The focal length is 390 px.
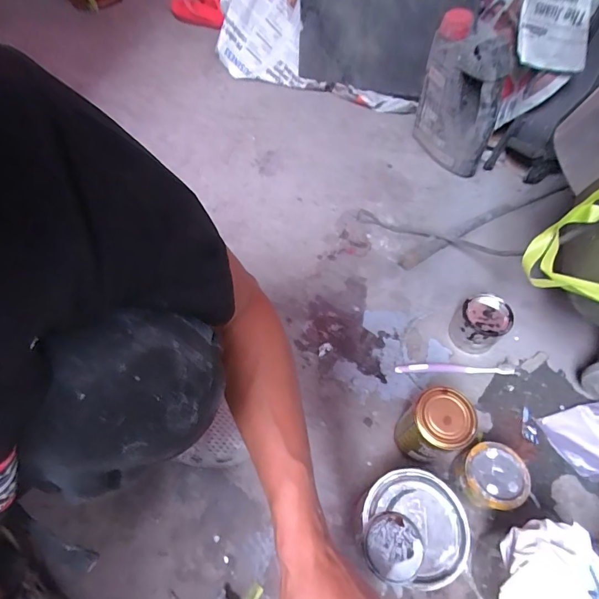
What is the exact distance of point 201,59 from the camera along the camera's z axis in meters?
1.108

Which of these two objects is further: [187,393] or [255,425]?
[255,425]

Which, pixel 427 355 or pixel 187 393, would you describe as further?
pixel 427 355

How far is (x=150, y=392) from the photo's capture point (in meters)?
0.207

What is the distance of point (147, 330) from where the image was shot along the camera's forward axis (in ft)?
0.711

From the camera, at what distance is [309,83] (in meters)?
1.012

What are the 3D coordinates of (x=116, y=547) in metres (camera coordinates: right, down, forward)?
(-0.241, 0.327, 0.517)

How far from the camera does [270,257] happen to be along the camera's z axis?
2.441 ft

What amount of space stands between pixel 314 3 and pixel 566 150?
806mm

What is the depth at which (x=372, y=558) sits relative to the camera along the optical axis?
1.249ft

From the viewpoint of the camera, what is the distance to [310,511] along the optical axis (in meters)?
0.311

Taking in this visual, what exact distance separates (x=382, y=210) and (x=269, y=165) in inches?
10.74

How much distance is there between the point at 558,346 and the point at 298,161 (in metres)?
0.629

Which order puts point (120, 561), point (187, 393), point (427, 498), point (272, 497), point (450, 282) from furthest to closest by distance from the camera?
point (450, 282) → point (120, 561) → point (427, 498) → point (272, 497) → point (187, 393)

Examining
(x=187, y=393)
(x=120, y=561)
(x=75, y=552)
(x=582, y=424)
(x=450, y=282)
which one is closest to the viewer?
(x=187, y=393)

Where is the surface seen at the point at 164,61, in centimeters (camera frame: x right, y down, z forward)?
(-40.0, -70.5, 116.1)

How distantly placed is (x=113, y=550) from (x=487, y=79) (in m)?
0.912

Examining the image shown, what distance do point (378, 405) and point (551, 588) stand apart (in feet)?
0.930

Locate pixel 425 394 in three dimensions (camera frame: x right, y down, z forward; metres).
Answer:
(0.152, 0.115, 0.473)

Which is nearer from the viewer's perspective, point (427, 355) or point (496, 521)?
point (496, 521)

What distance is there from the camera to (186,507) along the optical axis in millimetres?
538

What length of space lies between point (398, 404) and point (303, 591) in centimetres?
35.3

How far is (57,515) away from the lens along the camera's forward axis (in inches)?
21.04
